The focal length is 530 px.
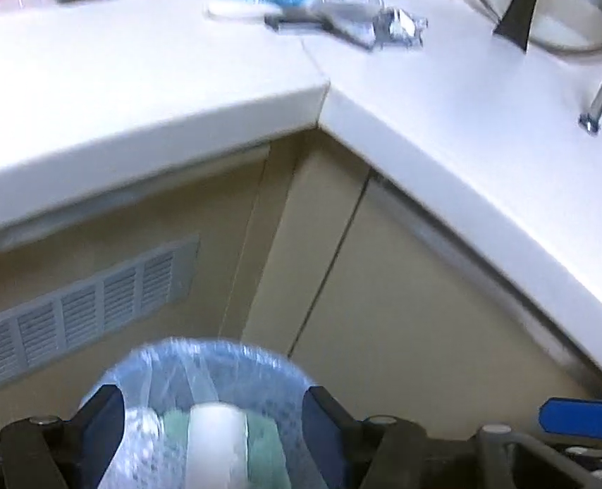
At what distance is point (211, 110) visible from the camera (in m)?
0.32

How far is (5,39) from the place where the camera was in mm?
340

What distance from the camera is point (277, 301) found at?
57.7 cm

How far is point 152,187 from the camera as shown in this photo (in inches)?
14.05

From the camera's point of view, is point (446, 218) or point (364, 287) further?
point (364, 287)

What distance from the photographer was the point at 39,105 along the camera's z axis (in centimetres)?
28.3

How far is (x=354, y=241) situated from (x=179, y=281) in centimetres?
16.0

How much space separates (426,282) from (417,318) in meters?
0.04

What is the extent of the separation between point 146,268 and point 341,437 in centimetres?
33.5

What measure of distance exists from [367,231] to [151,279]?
18.8 cm

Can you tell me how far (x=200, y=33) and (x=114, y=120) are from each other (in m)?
0.17

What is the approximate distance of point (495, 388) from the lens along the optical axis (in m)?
0.40

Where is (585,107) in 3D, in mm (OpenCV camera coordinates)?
(385, -182, 615)

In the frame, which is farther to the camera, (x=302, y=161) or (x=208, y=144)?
(x=302, y=161)

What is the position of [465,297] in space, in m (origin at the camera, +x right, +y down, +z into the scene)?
(0.129, 0.040, 0.396)

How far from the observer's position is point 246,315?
0.62 m

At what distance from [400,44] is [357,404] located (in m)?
0.37

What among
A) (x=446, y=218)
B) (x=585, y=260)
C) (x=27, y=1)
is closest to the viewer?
(x=585, y=260)

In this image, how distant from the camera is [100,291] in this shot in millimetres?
390

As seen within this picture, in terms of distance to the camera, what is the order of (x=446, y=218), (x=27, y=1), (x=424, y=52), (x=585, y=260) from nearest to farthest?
(x=585, y=260) → (x=446, y=218) → (x=27, y=1) → (x=424, y=52)

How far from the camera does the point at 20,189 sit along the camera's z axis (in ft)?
0.82

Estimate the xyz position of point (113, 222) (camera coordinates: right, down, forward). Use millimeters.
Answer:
(-130, -16, 351)

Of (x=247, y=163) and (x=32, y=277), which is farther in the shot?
(x=247, y=163)
